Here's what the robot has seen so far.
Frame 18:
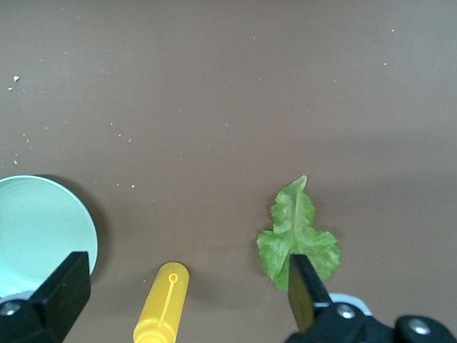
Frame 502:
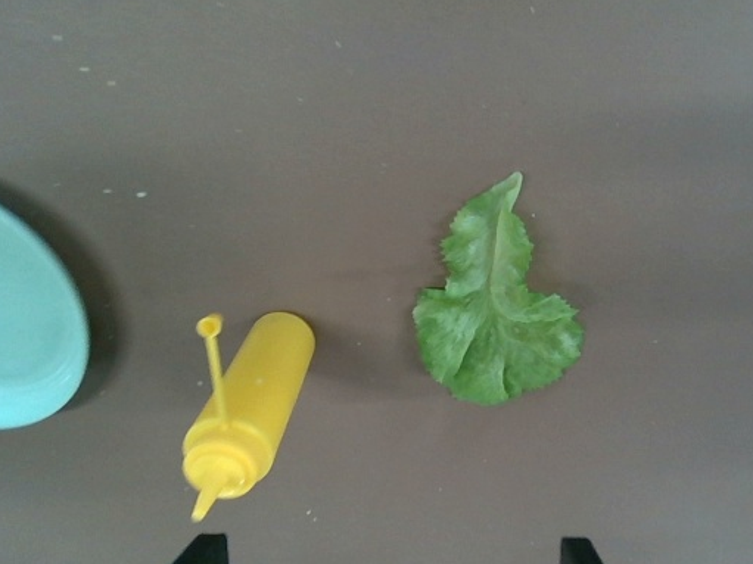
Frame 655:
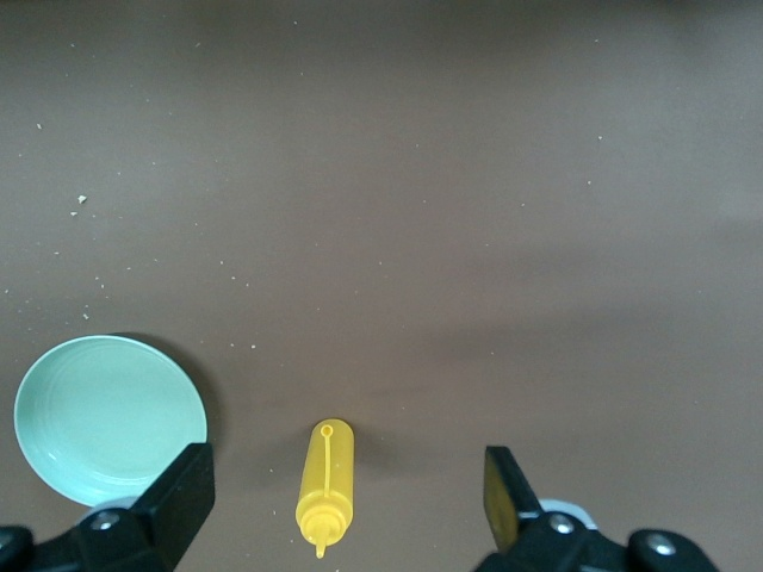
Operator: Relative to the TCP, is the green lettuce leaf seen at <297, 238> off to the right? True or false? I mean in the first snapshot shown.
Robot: true
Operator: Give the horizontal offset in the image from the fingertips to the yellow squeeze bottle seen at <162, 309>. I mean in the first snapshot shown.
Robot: left: 4.8 cm
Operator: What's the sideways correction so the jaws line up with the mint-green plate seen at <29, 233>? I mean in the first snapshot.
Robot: left: 26.4 cm
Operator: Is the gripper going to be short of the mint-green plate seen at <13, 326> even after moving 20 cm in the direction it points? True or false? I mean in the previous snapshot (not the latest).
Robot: true
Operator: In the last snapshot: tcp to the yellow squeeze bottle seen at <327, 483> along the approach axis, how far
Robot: 21.6 cm
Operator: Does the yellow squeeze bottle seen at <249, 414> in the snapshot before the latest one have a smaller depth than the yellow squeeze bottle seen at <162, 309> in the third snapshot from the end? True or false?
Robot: true
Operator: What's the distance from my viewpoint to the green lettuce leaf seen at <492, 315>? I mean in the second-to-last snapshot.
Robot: 40.2 cm
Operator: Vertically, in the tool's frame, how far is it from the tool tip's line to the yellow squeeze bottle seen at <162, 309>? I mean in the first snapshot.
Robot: down: 16.3 cm
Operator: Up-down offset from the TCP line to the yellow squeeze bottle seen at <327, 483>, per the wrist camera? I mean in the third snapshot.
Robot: down: 13.3 cm
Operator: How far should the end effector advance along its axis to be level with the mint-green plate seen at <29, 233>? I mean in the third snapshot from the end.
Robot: 33.2 cm
